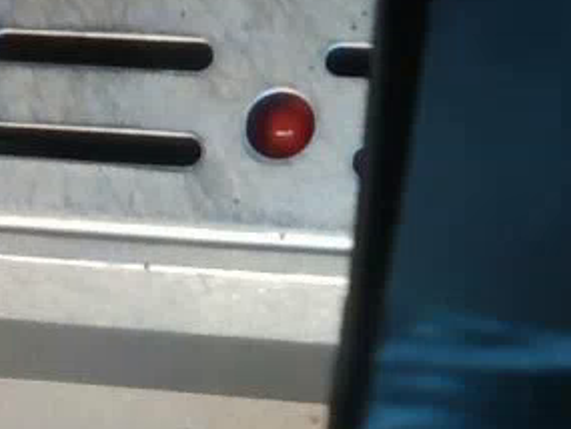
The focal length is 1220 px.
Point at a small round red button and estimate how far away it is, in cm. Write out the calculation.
Pixel: (281, 125)
Opposite edges: (245, 124), (315, 124)
Size in the image = 315 - 245 = 70 px
Actual size ≈ 1.1 cm
Distance from the camera = focal length · actual size / size in the image = 1220 · 1.1 / 70 = 19.2 cm
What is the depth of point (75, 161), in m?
0.19
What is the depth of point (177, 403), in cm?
24.3
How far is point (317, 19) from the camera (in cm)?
19.2
